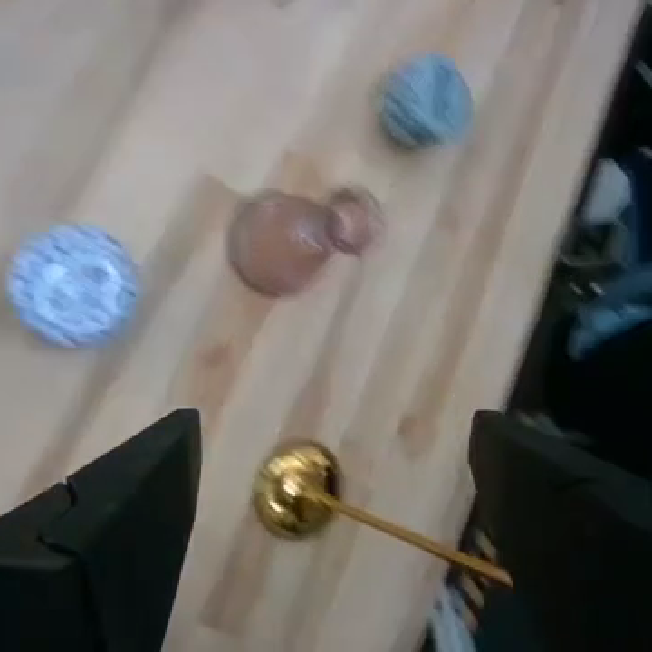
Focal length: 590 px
How far is the gold candle stick holder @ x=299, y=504 from the end of the gripper fingers?
a. 19.9 centimetres
b. 64.3 centimetres
c. 43.5 centimetres
d. 29.4 centimetres
=> d
